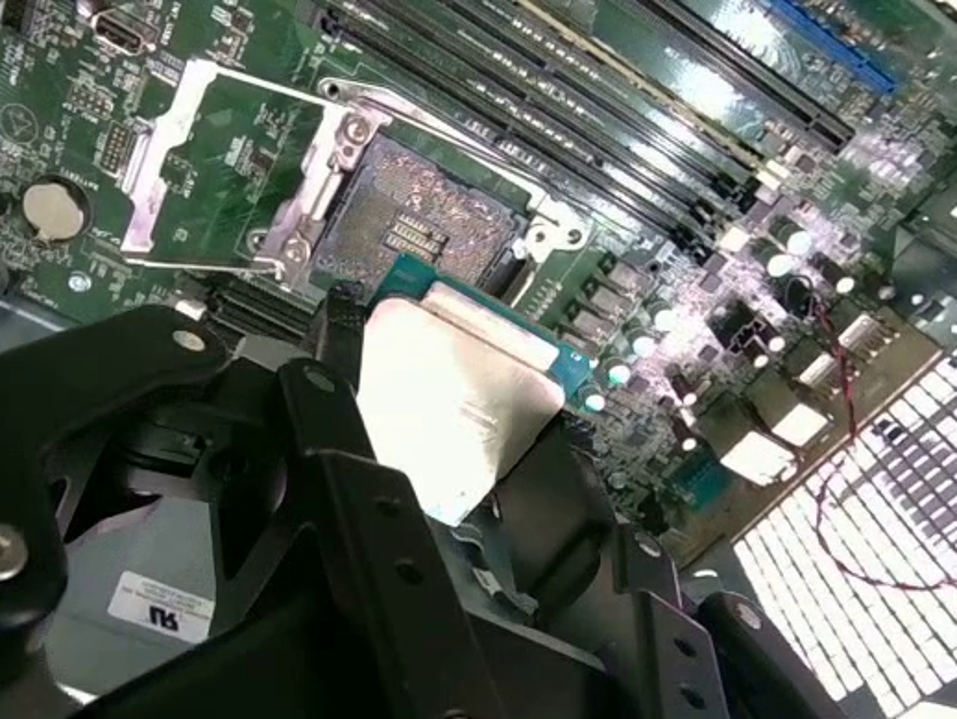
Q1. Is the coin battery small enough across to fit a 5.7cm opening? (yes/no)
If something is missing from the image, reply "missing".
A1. Yes

